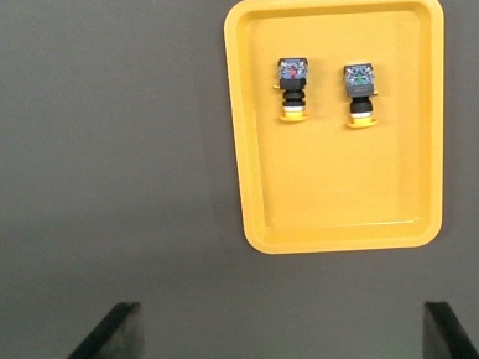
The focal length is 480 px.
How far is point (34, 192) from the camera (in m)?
0.67
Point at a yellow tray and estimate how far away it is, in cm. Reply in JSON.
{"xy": [328, 186], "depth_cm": 65.8}
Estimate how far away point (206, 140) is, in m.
0.65
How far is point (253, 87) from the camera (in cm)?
62.3
